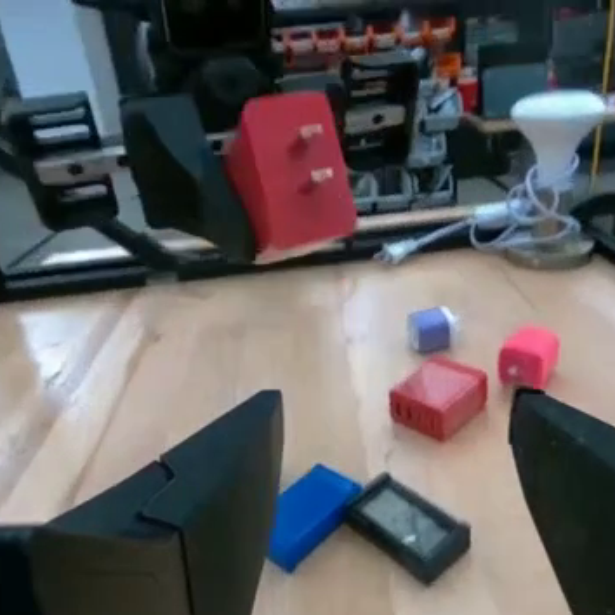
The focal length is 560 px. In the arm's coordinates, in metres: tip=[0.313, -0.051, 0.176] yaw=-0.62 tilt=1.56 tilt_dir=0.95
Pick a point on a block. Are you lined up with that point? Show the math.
Block: at (436, 400)
Where the gripper would land if it went straight down: below the image
Error right in the image ≈ 0.041 m
Error up in the image ≈ 0.227 m
Image right, in the arm's axes = (cos(yaw), sin(yaw)) = (cos(-0.62), sin(-0.62)) = (0.814, -0.581)
Image up, in the arm's axes = (-sin(yaw), cos(yaw)) = (0.581, 0.814)
Move = error right × image right + error up × image up = 0.041 × (0.814, -0.581) + 0.227 × (0.581, 0.814) = (0.165, 0.161) m
Target = tip + move = (0.313, -0.051) + (0.165, 0.161) = (0.478, 0.110) m
Distance to move = √(0.165² + 0.161²) = 0.231 m
Lined up (within 0.02 m)? 0.231 ≥ 0.02, so no
